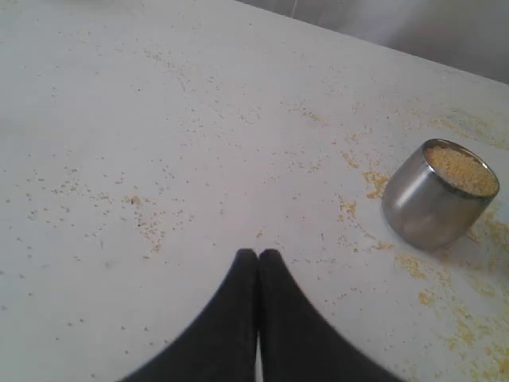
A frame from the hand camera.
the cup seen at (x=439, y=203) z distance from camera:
30.5 centimetres
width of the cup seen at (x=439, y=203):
9.0 centimetres
